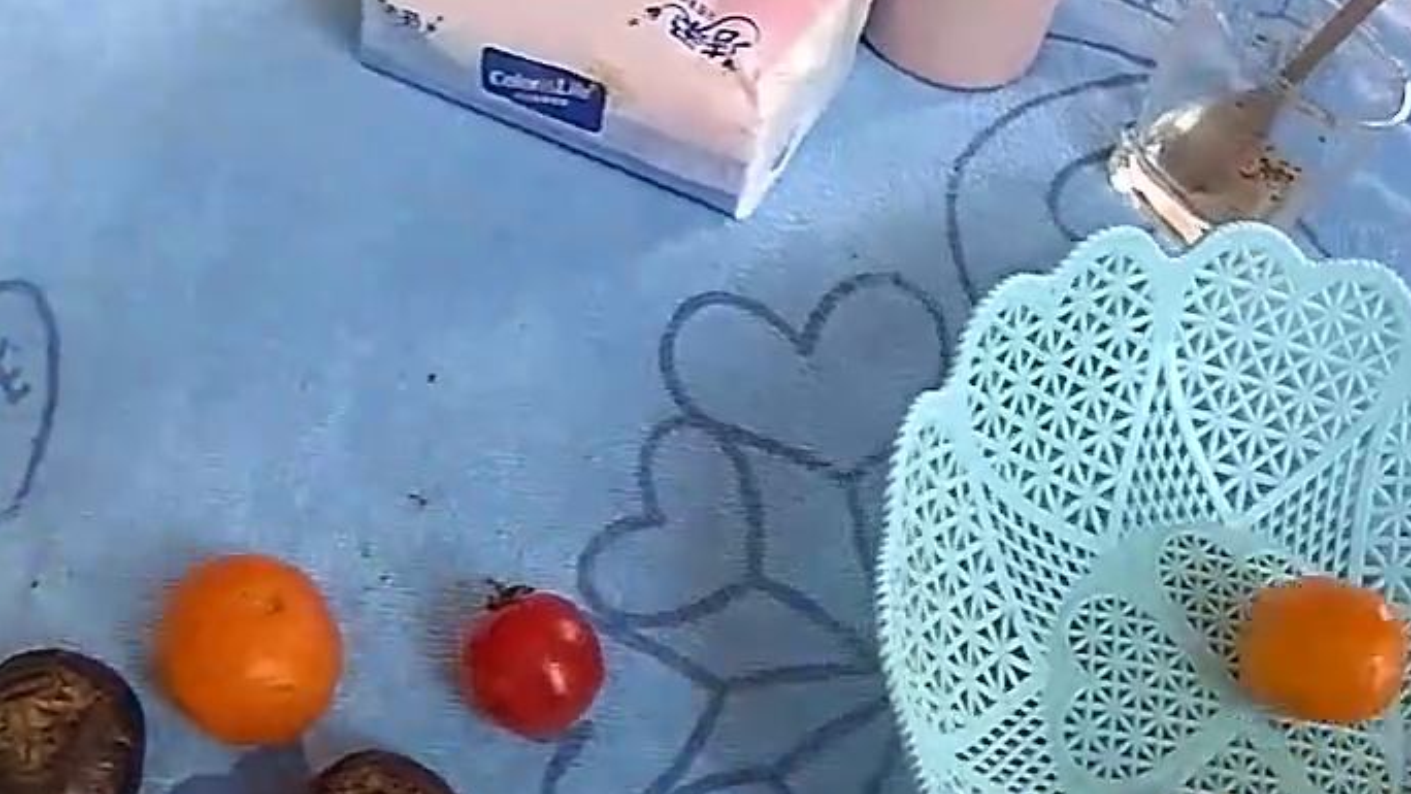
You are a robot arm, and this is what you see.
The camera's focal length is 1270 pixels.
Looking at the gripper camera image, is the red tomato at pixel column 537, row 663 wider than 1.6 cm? Yes.
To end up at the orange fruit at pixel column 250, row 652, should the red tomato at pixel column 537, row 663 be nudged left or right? Left.
